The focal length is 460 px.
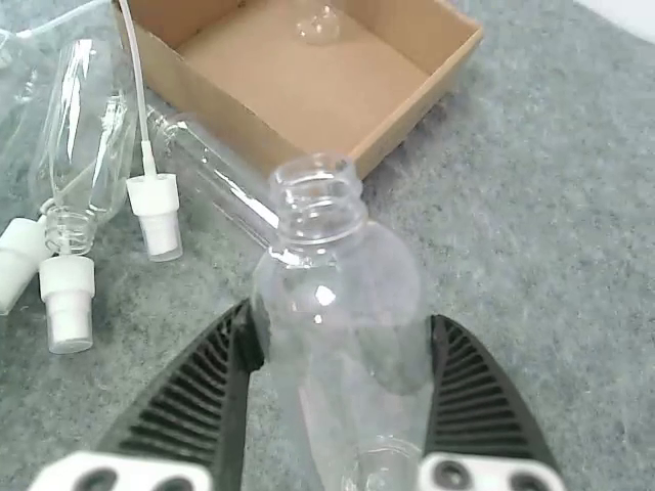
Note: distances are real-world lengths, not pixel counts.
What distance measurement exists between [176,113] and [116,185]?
66 mm

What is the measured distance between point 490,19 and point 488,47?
0.122 ft

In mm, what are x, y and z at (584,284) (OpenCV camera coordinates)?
(158, 25, 296)

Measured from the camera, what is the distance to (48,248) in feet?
0.73

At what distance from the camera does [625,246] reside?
0.32m

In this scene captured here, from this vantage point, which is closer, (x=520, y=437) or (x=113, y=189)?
(x=520, y=437)

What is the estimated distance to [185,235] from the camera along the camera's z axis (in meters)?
0.25

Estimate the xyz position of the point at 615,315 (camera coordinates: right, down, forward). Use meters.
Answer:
(0.174, 0.043, 0.290)

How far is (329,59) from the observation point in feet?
1.10

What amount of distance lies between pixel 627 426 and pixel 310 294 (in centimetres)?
23.6

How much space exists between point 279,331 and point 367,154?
0.14 m

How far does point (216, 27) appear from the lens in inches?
12.68

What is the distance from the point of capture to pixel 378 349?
12.3cm

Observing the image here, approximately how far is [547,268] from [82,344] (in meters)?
0.27

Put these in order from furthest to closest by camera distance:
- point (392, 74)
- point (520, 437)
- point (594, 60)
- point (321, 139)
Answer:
point (594, 60), point (392, 74), point (321, 139), point (520, 437)

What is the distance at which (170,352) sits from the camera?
0.23m

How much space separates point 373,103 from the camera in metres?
0.33

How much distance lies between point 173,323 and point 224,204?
2.94 inches

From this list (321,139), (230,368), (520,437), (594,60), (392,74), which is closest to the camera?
(520,437)

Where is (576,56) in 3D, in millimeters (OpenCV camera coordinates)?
(208, -165, 403)

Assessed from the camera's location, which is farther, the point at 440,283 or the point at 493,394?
the point at 440,283

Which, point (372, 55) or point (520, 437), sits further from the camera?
point (372, 55)

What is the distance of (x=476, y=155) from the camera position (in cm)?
32.6
